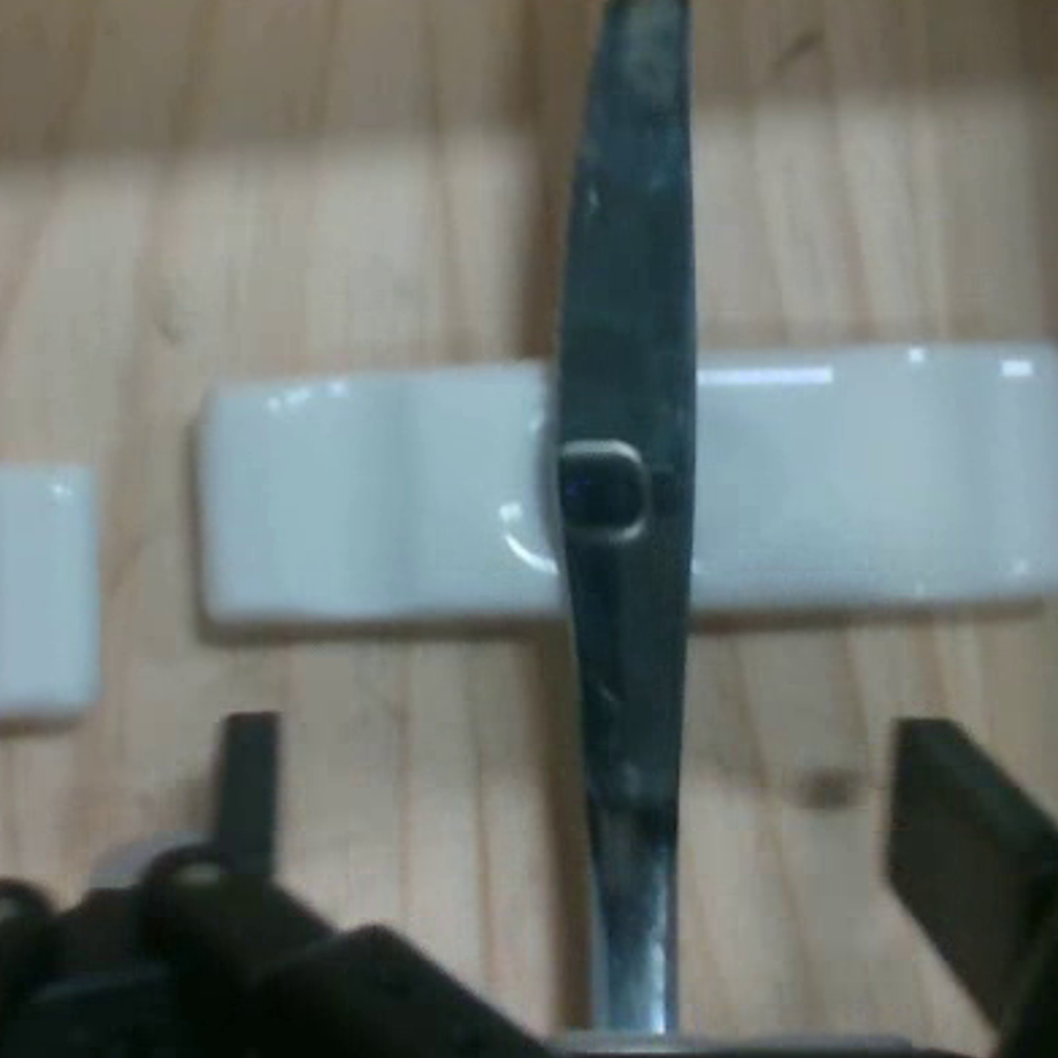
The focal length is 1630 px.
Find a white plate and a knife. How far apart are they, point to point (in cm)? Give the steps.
White plate: at (875, 477), depth ≈ 22.4 cm
Knife: at (626, 309), depth ≈ 22.2 cm
Difference across the image ≈ 4.1 cm
Depth difference = 22.4 - 22.2 = 0.2 cm
Total distance = √(difference across the image² + depth difference²) = √(4.1² + 0.2²) = 4.1 cm
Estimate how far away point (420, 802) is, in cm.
22.7
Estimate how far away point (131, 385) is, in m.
0.234
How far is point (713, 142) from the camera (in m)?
0.237
